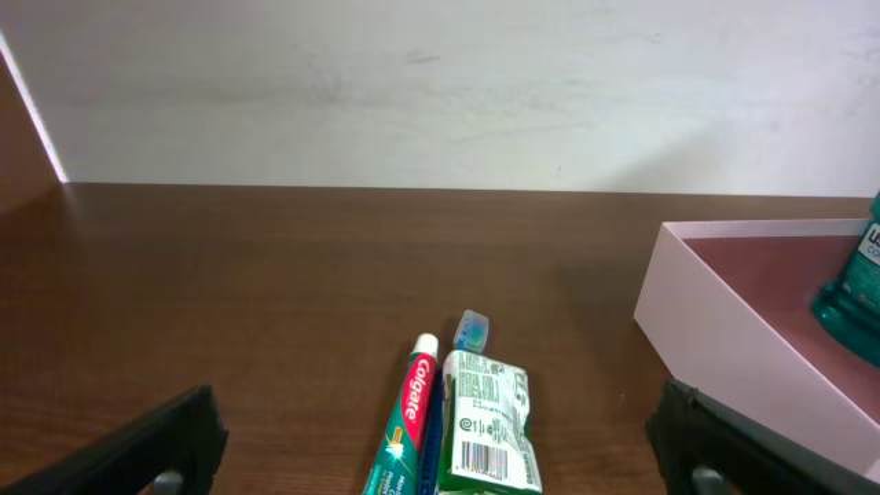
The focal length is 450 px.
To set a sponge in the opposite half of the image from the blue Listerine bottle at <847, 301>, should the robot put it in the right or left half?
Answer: left
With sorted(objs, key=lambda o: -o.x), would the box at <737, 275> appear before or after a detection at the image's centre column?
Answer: before
